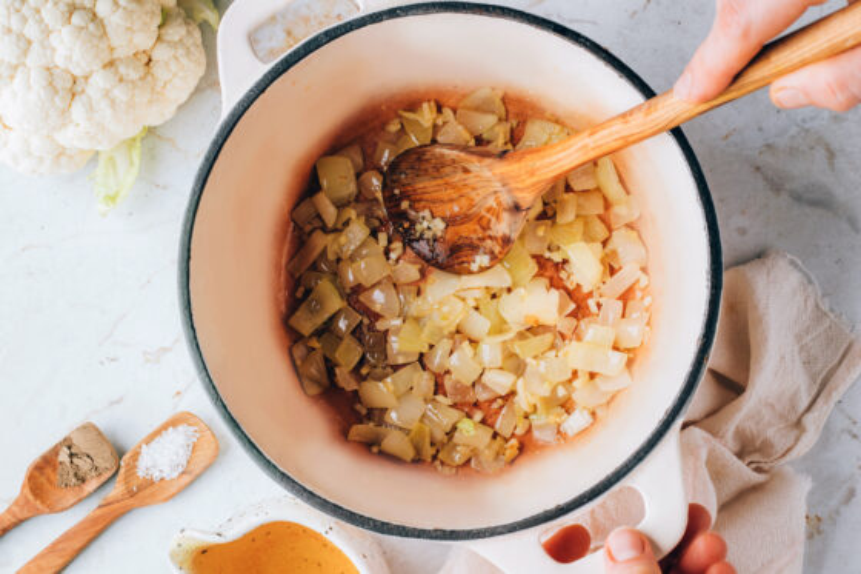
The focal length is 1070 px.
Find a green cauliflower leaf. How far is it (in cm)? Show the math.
Pixel: (117, 173)
Opposite edges: (99, 211), (143, 128)
Size in pixels = √((143 − 99)² + (211 − 128)²) = 94 px
True size ≈ 4.5 cm
Depth = focal length × true size / size in pixels = 1070 × 4.5 / 94 = 51.2 cm
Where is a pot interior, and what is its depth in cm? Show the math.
Pixel: (263, 230)
Opposite edges: (222, 137), (669, 410)
Size in pixels = √((669 − 222)² + (410 − 137)²) = 524 px
True size ≈ 22.4 cm
Depth = focal length × true size / size in pixels = 1070 × 22.4 / 524 = 45.7 cm
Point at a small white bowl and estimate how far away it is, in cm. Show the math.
Pixel: (285, 513)
Opposite edges: (177, 533), (375, 540)
Size in pixels = √((375 − 177)² + (540 − 533)²) = 198 px
True size ≈ 8.9 cm
Depth = focal length × true size / size in pixels = 1070 × 8.9 / 198 = 48.1 cm
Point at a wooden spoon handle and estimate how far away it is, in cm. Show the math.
Pixel: (74, 540)
Opposite edges: (19, 573), (122, 503)
Size in pixels = √((122 − 19)² + (573 − 503)²) = 125 px
True size ≈ 6.0 cm
Depth = focal length × true size / size in pixels = 1070 × 6.0 / 125 = 51.4 cm
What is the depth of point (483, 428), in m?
0.489
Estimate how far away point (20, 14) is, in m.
0.478
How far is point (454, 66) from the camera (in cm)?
47.4
